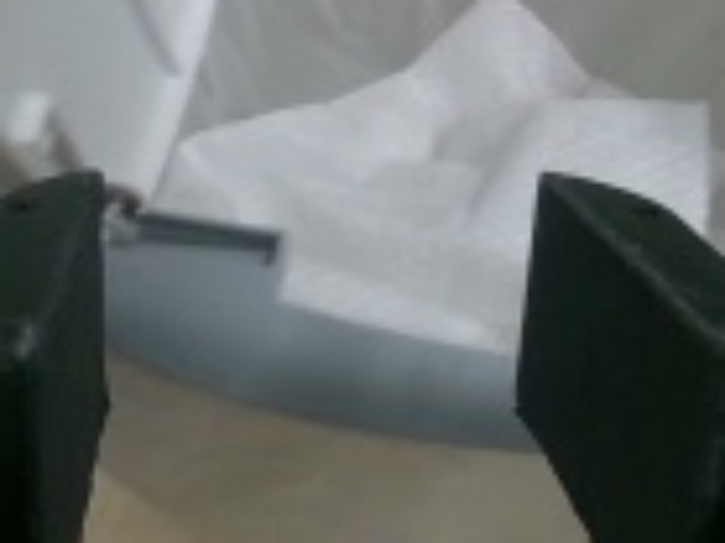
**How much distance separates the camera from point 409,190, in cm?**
I'd estimate 25.0 cm.

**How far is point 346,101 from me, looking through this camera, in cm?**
Looks like 28.6 cm.

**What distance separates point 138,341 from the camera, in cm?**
I'd say 16.3 cm.

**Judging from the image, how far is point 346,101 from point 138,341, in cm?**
My estimate is 13.7 cm.

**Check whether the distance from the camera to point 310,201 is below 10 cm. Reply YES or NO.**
NO

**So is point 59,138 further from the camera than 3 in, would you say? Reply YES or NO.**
YES

